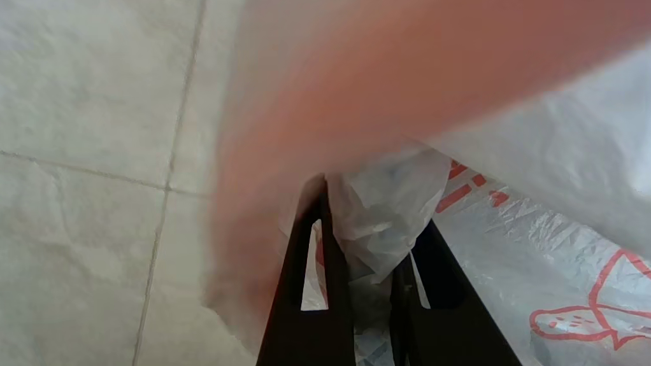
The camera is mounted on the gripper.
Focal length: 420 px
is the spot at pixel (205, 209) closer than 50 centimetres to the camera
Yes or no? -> yes
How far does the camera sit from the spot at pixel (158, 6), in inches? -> The spot at pixel (158, 6) sits about 12.2 inches away.
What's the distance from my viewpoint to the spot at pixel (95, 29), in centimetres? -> Close to 30.9 centimetres.
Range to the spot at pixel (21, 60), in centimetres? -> It's roughly 30.8 centimetres from the lens.
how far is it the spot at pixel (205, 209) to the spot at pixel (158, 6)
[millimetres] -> Roughly 169 millimetres in a straight line.
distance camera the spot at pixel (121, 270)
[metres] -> 0.381 metres, roughly.
